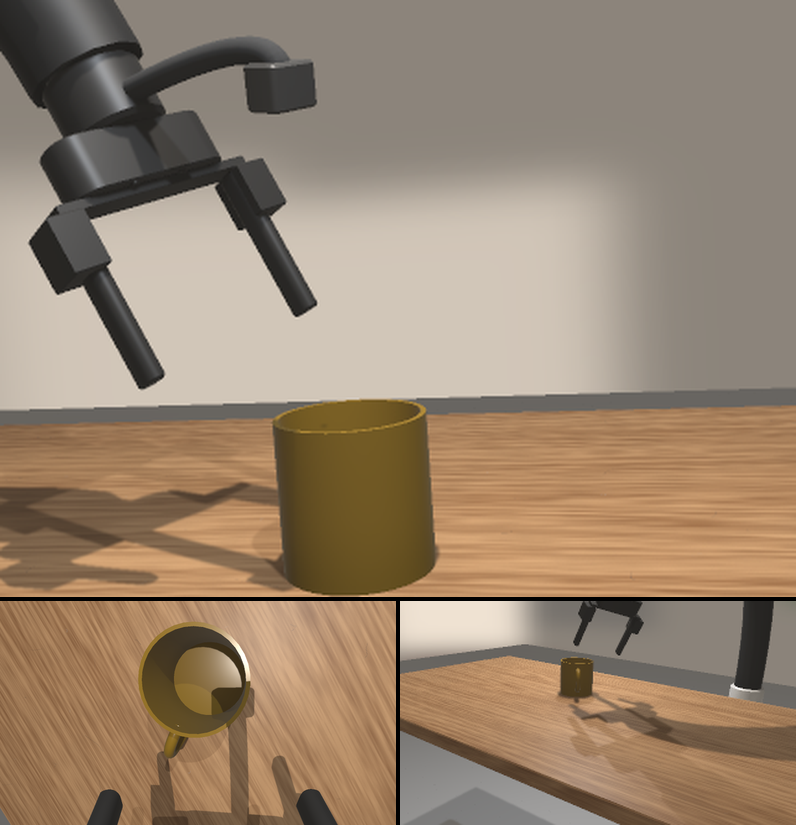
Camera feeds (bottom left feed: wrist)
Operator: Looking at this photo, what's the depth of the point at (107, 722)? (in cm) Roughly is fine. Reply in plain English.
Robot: The point at (107, 722) appears at a camera distance of 28 cm.
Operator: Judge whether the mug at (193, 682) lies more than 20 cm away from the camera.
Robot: yes
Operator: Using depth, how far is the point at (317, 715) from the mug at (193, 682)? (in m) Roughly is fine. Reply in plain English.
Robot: The 3D distance between the point at (317, 715) and the mug at (193, 682) comes to 0.13 m.
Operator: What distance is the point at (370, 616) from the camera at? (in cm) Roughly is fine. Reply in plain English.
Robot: The point at (370, 616) sits 20 cm from the camera.
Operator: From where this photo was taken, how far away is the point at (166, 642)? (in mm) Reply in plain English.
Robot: The depth of the point at (166, 642) is 178 mm.
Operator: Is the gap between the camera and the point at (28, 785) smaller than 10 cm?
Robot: no
